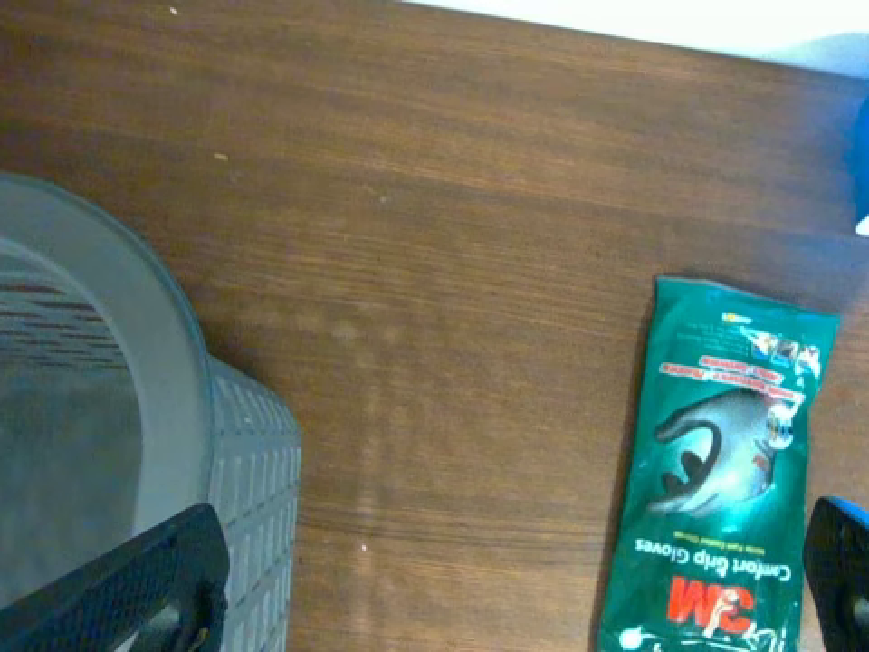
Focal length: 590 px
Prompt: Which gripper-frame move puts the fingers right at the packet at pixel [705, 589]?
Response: 13.0 centimetres right; 27.1 centimetres down; 21.6 centimetres forward

